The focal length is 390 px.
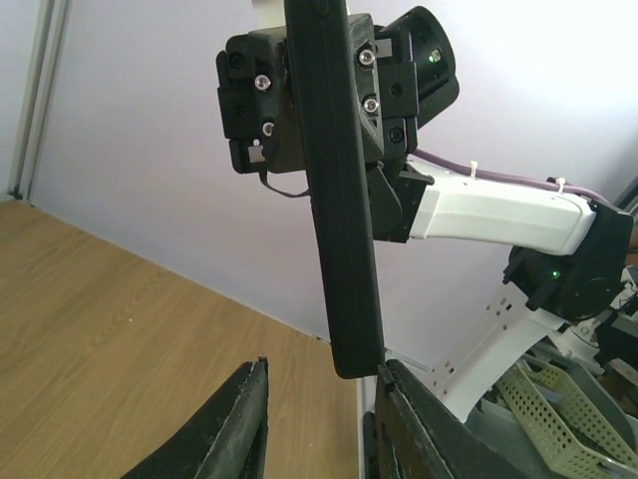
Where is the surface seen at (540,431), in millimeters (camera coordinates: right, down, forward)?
(447, 376, 775)

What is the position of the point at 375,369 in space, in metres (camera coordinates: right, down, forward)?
(0.013, 0.029, 0.088)

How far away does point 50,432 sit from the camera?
40.7cm

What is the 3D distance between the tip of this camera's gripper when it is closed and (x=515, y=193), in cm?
30.9

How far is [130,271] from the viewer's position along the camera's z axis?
0.678 m

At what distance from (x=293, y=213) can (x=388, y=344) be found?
0.357m

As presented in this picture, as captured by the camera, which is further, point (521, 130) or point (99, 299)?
point (521, 130)

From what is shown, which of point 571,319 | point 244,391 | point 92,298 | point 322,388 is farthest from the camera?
point 322,388

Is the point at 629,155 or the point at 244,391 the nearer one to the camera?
the point at 244,391

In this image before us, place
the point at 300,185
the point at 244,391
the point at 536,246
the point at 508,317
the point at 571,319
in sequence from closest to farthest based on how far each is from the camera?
the point at 244,391 < the point at 536,246 < the point at 571,319 < the point at 508,317 < the point at 300,185

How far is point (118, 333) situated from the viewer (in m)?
0.555

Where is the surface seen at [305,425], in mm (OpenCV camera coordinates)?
(-18, 268, 575)

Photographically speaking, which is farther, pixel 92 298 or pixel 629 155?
pixel 629 155

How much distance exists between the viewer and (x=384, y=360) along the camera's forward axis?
89 millimetres

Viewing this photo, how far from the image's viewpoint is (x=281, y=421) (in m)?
0.560

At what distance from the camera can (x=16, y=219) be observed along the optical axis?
653 millimetres

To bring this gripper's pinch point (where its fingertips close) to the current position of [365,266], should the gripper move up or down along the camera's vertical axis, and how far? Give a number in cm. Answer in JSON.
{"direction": "up", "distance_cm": 2.9}

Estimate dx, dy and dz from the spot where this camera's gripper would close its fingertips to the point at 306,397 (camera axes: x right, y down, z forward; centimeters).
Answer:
(-1.8, 21.1, 52.8)

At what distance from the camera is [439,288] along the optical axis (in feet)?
2.598

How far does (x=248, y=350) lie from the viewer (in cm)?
65.2

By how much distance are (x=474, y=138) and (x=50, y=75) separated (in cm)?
73.5

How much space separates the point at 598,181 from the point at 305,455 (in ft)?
2.201

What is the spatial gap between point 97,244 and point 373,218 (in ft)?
1.945

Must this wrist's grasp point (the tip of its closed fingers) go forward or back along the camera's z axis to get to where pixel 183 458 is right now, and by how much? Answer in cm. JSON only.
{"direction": "back", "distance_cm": 3.9}

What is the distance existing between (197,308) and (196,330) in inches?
2.18

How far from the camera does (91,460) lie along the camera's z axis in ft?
1.323

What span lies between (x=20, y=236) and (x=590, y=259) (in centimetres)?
78.2
